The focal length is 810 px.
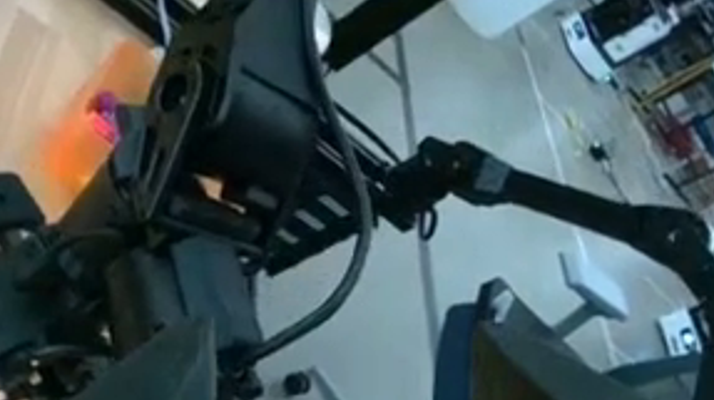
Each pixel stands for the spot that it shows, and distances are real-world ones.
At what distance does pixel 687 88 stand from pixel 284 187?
5.628 meters

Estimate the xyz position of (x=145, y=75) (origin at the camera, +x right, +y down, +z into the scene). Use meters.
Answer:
(-0.175, -0.102, 0.652)

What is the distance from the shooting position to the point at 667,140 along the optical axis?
5.564 metres

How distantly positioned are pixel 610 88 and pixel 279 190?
585.4 cm

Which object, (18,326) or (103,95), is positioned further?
(103,95)

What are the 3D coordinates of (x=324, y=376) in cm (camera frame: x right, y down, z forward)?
(-8.7, 45.0, 204.7)

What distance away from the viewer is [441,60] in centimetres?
391.4

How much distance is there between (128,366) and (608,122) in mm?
5853

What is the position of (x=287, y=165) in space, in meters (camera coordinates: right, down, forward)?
(-0.033, -0.016, 0.366)

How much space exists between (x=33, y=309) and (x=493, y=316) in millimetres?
1423

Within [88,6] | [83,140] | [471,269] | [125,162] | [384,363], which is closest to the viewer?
[125,162]

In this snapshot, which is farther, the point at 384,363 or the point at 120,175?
the point at 384,363

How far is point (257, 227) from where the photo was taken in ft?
1.237

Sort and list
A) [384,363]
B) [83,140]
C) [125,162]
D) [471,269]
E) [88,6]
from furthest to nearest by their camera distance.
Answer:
1. [471,269]
2. [384,363]
3. [88,6]
4. [83,140]
5. [125,162]

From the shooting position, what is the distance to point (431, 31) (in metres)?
3.997

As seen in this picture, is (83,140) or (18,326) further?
(83,140)

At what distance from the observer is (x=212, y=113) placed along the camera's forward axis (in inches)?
13.28

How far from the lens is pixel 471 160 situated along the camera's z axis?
3.135 feet

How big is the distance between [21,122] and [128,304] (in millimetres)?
323

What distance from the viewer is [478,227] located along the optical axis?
350.6 centimetres

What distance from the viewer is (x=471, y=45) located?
14.349 feet

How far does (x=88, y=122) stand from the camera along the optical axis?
1.949 ft

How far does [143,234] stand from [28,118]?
1.024ft
